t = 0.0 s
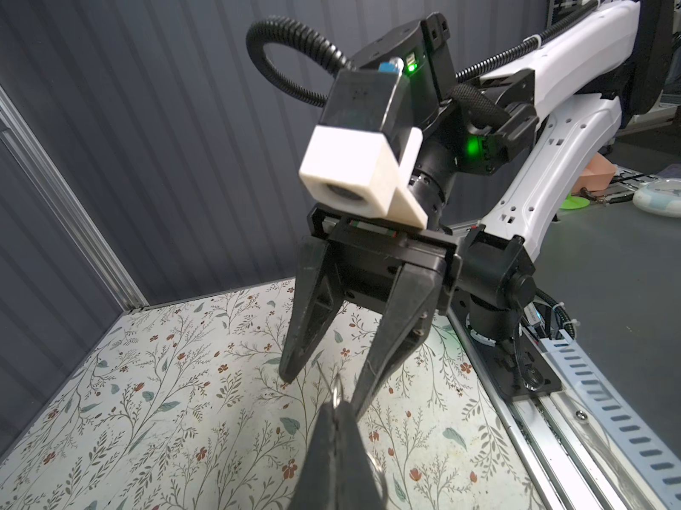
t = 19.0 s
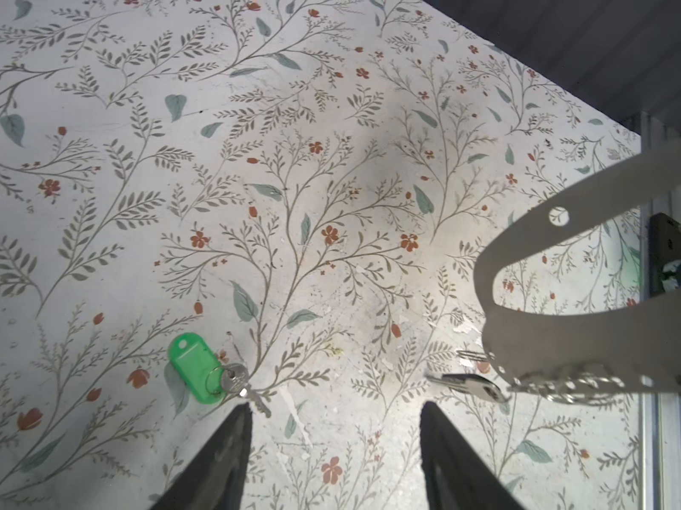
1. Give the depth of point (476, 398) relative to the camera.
231 mm
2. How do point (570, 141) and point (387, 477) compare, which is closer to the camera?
Point (387, 477)
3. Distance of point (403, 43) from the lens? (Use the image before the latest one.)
165 mm
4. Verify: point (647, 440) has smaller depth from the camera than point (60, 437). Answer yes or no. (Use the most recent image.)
No
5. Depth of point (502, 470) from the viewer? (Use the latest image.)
216 mm
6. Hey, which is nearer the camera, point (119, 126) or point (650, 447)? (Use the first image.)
Point (650, 447)
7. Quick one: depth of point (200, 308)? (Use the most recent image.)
206 mm
